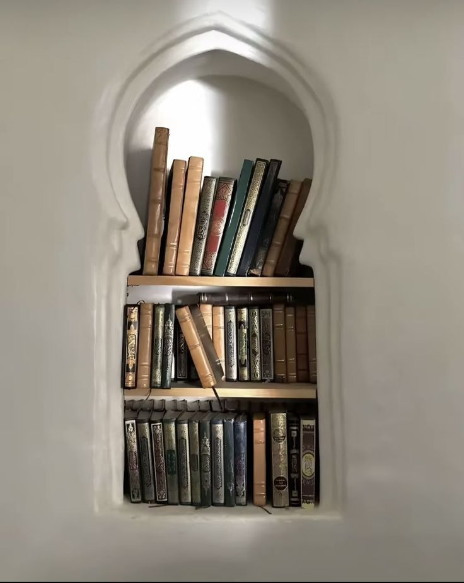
Input: Work out how far the red book spine at (217, 224) is from the camera's viewpoint.
A) 276 centimetres
B) 186 centimetres
C) 126 centimetres
D) 410 centimetres
Output: B)
Input: If I drew a straight line from the book at (156, 202) to the wooden shelf at (232, 392), how long would it be?
A) 95 centimetres
B) 48 centimetres
Output: B)
Input: Camera-to-top shelf of books at (219, 282) range?
A) 335 centimetres
B) 611 centimetres
C) 100 centimetres
D) 183 centimetres
Output: D)
Input: How much distance separates the camera from the wooden shelf at (232, 392)?
A) 182 centimetres
B) 127 centimetres
Output: A)
Input: Depth of the green book at (233, 218) from the viewer?
A) 108 centimetres
B) 186 centimetres
Output: B)
Input: Find the distance between the book at (156, 202) and the camera.
A) 185 centimetres
B) 99 centimetres
Output: A)
Input: Depth of point (294, 486) from the viewer?
A) 182 centimetres
B) 113 centimetres
Output: A)
